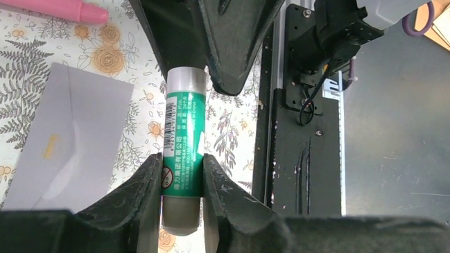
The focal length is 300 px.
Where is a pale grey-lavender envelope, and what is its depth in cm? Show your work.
Pixel: (69, 152)
Endpoints: (28, 135), (114, 160)
Size in the image = sqrt((114 - 28)^2 + (160 - 135)^2) = 90 px
Real size ≈ 10.9 cm
Distance from the camera = focal length * real size / size in the image = 300 * 10.9 / 90 = 36.3 cm
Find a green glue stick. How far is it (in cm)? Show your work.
Pixel: (182, 179)
Endpoints: (179, 235), (188, 67)
Size in the image = sqrt((188 - 179)^2 + (235 - 67)^2) = 168 px
Real size ≈ 7.6 cm
Distance from the camera = focal length * real size / size in the image = 300 * 7.6 / 168 = 13.6 cm
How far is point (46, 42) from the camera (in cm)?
40.2
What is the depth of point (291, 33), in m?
0.508
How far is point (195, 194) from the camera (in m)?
0.132
